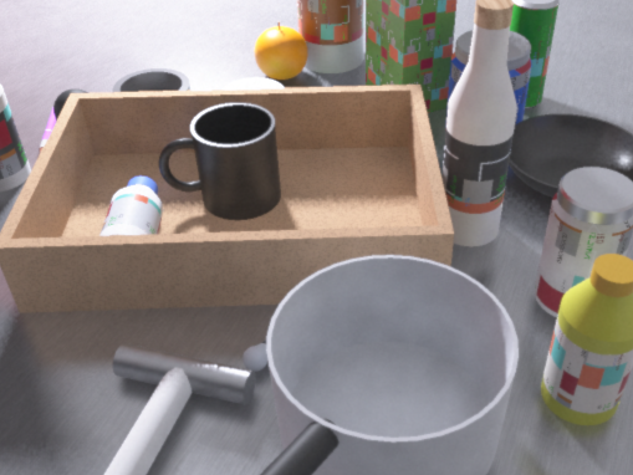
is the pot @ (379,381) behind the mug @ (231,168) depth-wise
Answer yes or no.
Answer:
No
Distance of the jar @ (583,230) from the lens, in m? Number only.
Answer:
0.570
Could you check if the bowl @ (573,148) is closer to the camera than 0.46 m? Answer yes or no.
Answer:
No
